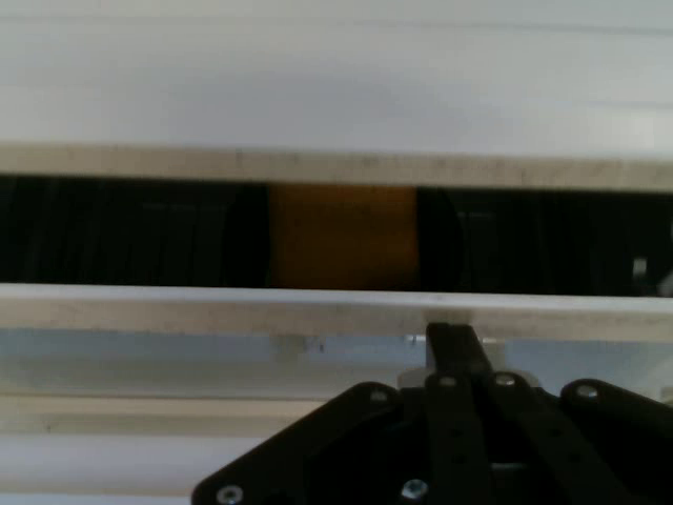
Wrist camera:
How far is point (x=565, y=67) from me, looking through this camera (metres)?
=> 0.21 m
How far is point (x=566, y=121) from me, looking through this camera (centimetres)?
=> 20 cm
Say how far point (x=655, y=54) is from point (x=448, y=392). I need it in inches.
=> 6 in
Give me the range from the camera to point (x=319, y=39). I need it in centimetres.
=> 22 cm
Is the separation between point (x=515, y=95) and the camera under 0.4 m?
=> Yes
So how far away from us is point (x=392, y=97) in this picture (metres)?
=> 0.20 m
